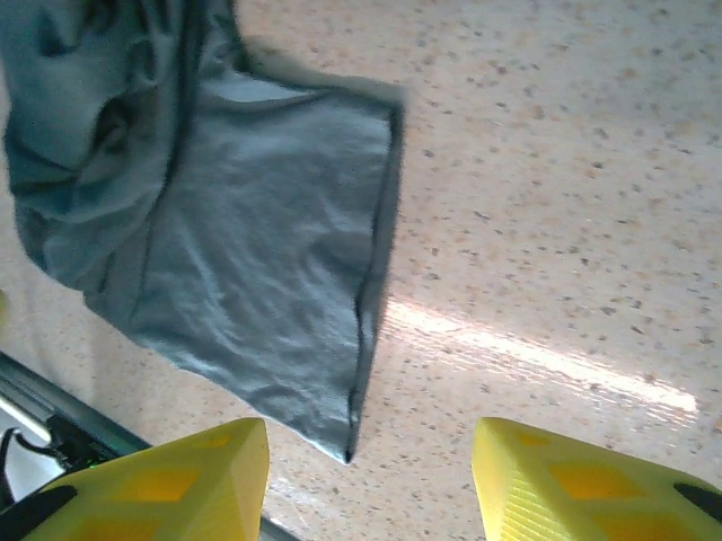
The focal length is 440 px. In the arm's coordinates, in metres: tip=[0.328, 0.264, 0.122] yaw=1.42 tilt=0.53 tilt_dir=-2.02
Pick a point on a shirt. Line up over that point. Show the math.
Shirt: pixel (248, 259)
Where the gripper would land: (497, 285)
Error right in the picture ~ -0.141 m
Error up in the picture ~ -0.006 m (measured in the arm's xy plane; from this camera angle, the point appears above the landing spot)
Picture right, in the arm's axes = (cos(yaw), sin(yaw)) = (cos(1.42), sin(1.42)) = (0.150, 0.989)
Picture up, in the arm's axes = (-sin(yaw), cos(yaw)) = (-0.989, 0.150)
Move = error right * picture right + error up * picture up = -0.141 * (0.150, 0.989) + (-0.006) * (-0.989, 0.150) = (-0.015, -0.140) m
Target = tip + move = (0.328, 0.264) + (-0.015, -0.140) = (0.313, 0.124) m
Length of the move = sqrt((-0.015)**2 + (-0.140)**2) = 0.141 m
Lined up to begin with (within 0.02 m)? 0.141 >= 0.02, so no
